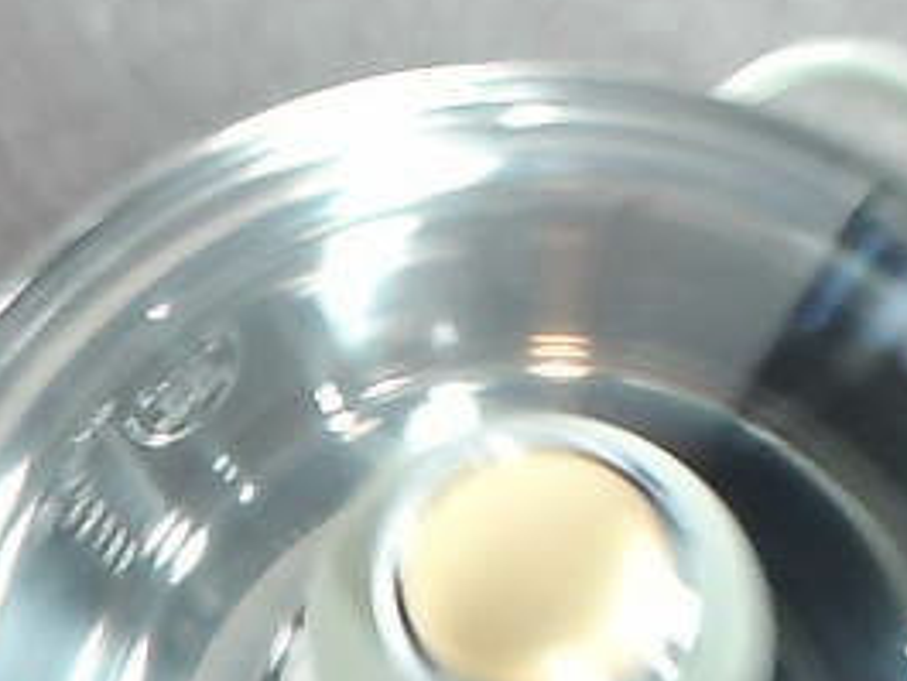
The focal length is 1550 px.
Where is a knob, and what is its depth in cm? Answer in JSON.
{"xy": [545, 641], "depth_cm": 21.5}
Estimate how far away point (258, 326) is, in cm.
30.3
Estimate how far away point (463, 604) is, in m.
0.21
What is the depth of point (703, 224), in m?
0.31
